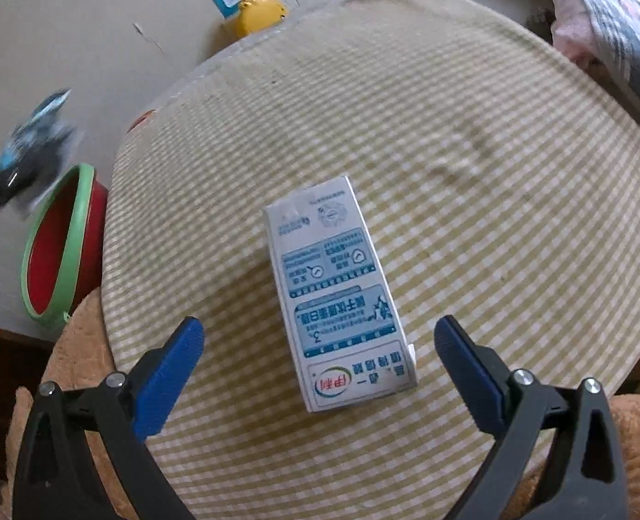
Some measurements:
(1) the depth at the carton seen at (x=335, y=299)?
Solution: roughly 127 millimeters
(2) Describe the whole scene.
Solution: A white and blue box with Chinese text and a Yili logo lies on a surface covered with beige and white checked cloth. Two dark gripper fingers with blue pads reach in from the bottom corners. Around the edges are a red container with a green rim, a yellow object, a crumpled plastic item and some fabric.
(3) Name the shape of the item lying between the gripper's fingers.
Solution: A rectangular box
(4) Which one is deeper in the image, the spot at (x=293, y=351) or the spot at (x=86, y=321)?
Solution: the spot at (x=86, y=321)
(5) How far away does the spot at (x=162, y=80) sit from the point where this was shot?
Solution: roughly 492 millimeters
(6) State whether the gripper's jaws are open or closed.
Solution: The gripper's jaws are open, with a wide gap between them.
